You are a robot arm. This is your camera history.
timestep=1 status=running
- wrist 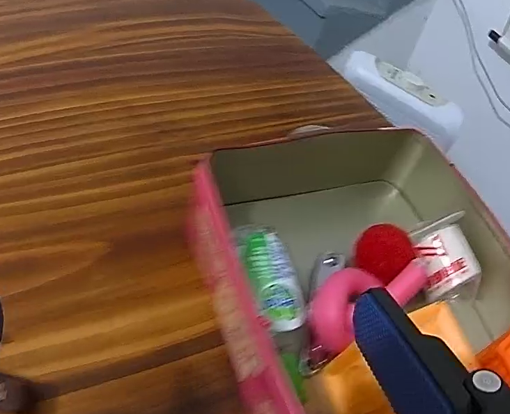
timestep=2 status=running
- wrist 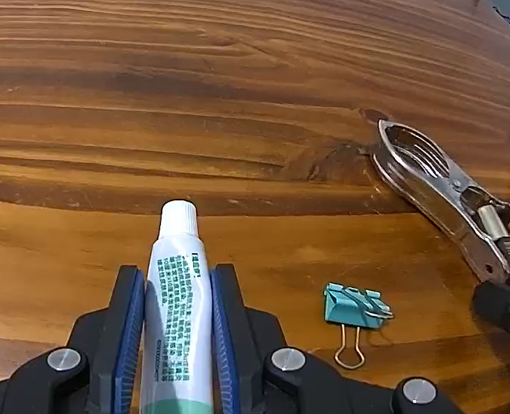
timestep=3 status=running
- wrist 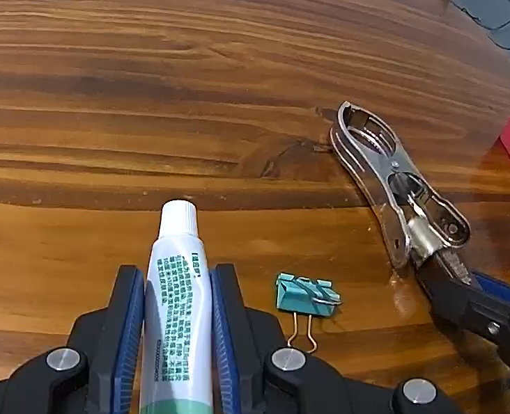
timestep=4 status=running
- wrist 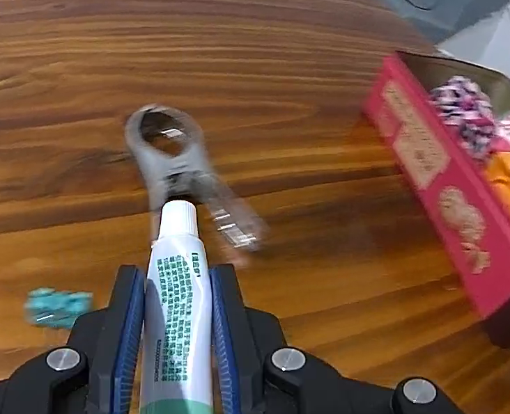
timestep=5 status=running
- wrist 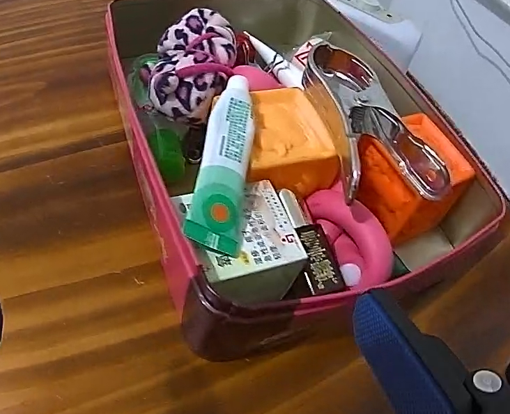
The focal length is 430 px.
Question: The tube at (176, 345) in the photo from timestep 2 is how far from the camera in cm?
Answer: 10.0

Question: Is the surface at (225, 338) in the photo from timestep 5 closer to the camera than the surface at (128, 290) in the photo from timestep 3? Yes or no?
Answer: no

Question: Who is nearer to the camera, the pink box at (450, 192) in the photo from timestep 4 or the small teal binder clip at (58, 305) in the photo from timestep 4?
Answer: small teal binder clip

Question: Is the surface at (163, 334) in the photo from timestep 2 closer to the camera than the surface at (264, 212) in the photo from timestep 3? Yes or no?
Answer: yes

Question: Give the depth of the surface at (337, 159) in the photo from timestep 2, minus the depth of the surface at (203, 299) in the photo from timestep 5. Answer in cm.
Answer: 8.4

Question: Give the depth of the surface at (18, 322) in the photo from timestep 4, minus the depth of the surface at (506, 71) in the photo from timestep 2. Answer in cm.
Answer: -26.1

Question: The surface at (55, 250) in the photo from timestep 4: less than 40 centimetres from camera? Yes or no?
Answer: yes

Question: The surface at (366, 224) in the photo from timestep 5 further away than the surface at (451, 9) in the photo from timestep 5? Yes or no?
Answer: no

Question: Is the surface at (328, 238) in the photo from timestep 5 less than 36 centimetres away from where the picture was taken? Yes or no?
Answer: yes

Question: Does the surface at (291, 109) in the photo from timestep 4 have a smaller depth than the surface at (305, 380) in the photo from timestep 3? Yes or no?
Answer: no

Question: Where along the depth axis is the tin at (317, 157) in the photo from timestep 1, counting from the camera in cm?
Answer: 27.7

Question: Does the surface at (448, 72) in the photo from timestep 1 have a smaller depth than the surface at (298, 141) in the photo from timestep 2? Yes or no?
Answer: no

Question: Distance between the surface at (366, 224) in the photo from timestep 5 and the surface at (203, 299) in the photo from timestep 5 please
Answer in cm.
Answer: 8.8

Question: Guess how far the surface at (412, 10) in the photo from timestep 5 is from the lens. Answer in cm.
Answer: 125.9

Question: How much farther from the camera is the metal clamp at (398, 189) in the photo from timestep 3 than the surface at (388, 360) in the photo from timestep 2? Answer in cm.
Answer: 6.1

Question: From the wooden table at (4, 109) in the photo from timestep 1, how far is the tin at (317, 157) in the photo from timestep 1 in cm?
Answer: 24.3

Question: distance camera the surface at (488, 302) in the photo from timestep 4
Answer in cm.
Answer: 23.5

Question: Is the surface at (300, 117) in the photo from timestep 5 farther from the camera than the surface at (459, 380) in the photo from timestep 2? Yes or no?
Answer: yes

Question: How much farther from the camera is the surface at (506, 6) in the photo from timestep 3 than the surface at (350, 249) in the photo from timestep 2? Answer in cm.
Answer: 107.7

